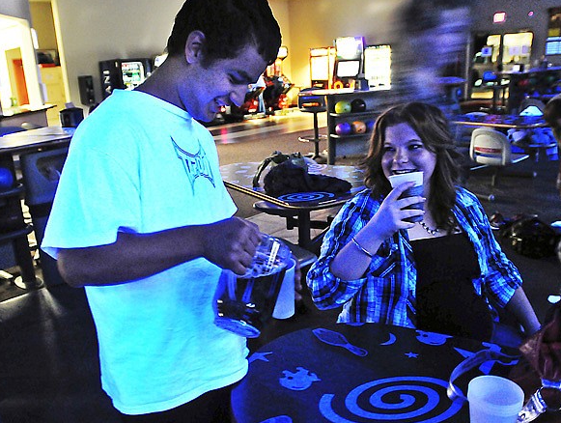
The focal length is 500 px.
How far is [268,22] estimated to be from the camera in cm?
104

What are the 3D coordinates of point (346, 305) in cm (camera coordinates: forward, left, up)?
(168, -22, -31)

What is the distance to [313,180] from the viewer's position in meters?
3.28

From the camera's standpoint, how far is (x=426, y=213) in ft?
5.88

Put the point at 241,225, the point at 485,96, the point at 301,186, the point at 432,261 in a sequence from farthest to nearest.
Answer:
the point at 485,96
the point at 301,186
the point at 432,261
the point at 241,225

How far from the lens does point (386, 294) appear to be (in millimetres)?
1629

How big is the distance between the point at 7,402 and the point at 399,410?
2.20 m

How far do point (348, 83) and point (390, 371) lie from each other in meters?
11.8

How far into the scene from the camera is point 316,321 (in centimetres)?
316

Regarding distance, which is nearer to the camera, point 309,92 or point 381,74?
point 309,92

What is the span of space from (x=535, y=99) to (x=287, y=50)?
936 centimetres

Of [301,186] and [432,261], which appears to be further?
[301,186]

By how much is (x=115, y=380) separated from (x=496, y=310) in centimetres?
130

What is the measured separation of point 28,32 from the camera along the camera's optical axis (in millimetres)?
8622

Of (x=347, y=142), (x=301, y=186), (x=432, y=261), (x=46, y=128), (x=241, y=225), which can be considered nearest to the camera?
(x=241, y=225)

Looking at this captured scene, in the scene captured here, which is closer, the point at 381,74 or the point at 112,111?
the point at 112,111

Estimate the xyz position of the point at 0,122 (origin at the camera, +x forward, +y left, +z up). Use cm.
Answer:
(729, 405, 129)

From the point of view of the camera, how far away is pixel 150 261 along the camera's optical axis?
3.02 ft

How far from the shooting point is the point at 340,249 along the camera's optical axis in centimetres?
165

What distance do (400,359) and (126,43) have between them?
12498mm

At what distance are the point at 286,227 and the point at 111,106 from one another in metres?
3.94

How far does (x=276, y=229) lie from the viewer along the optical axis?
16.5 feet

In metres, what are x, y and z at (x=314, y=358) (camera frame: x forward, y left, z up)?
(1.25, -0.08, -0.36)
